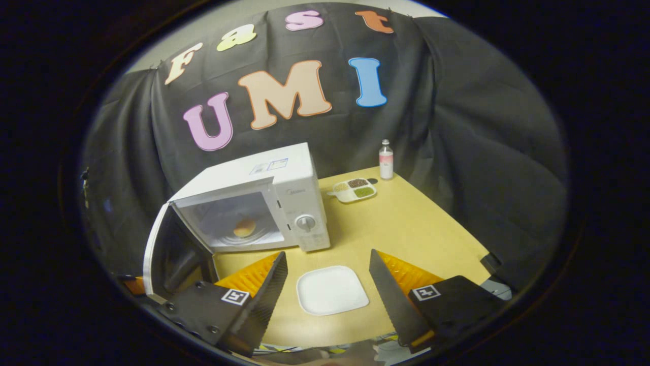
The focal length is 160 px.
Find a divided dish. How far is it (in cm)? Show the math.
Position in the image: (354, 189)
Endpoints: (333, 195), (373, 185)
Size in pixels = sqrt((373 - 333)^2 + (195 - 185)^2) = 41 px
True size: about 17.0 cm
Depth = focal length * true size / size in pixels = 160 * 17.0 / 41 = 66.3 cm
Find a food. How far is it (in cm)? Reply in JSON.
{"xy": [244, 227], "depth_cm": 45.6}
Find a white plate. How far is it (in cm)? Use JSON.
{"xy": [333, 290], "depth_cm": 29.6}
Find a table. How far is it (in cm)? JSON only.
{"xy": [416, 229], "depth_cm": 39.9}
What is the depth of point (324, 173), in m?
0.79
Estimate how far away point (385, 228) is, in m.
0.44
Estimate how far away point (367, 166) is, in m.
0.80
